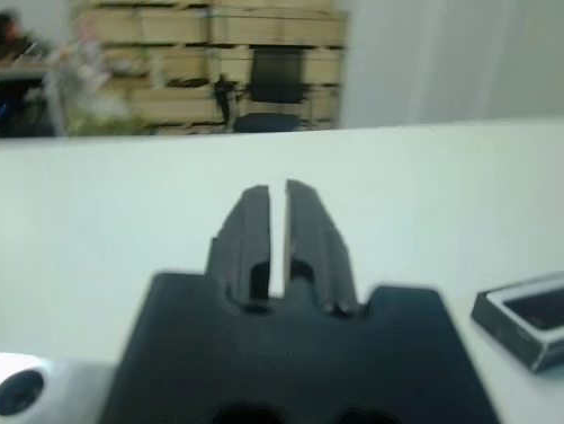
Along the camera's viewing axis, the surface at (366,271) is 252 mm out.
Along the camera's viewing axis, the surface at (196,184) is 399 mm out.
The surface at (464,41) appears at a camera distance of 2635 mm.
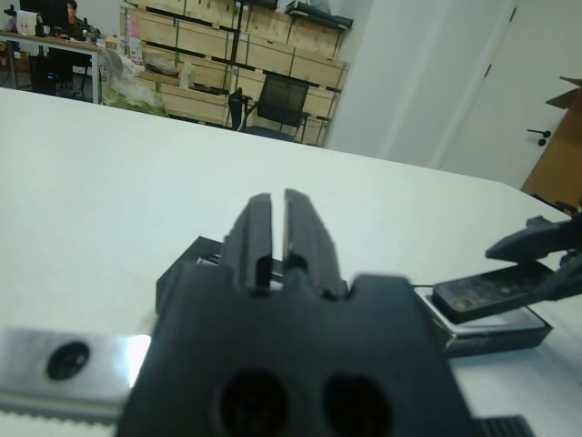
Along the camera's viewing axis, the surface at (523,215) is 482 mm out.
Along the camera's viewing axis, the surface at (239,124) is 2254 mm out.
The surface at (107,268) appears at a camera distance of 176 mm.
